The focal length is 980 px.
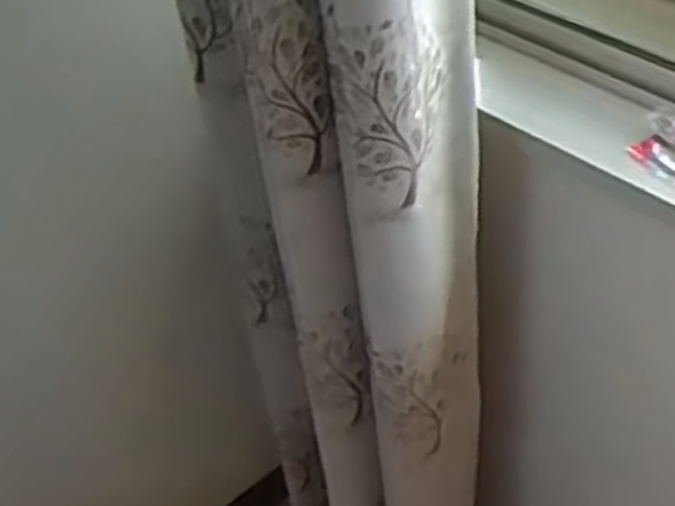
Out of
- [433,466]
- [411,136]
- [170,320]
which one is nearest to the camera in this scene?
[411,136]

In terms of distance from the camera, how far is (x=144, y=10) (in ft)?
3.48

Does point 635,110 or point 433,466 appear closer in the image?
point 635,110

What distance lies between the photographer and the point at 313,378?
3.650 ft

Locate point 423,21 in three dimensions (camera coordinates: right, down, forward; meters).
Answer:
(0.070, -0.188, 0.789)

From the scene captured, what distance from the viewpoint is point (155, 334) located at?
133.1 centimetres

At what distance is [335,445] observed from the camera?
1210 mm

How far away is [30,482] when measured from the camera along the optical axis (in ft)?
4.26

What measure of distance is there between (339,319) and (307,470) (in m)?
0.50

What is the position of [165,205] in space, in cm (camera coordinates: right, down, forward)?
(-21.1, -5.9, 122.9)

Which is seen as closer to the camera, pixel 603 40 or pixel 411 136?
pixel 411 136

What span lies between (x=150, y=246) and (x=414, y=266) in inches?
17.27

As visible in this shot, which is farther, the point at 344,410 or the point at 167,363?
the point at 167,363

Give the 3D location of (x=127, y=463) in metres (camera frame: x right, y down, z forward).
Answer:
(-0.294, 0.296, 1.418)

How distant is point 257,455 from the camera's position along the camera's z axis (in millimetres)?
1554

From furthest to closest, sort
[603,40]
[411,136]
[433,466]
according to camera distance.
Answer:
1. [433,466]
2. [603,40]
3. [411,136]

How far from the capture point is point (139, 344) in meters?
1.32

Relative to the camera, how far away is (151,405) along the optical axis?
55.04 inches

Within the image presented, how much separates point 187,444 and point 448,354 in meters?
0.57

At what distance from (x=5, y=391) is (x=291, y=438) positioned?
41.2cm

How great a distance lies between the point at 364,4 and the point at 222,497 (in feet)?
3.31

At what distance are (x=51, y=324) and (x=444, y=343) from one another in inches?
18.87

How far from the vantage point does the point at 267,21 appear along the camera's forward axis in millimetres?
834
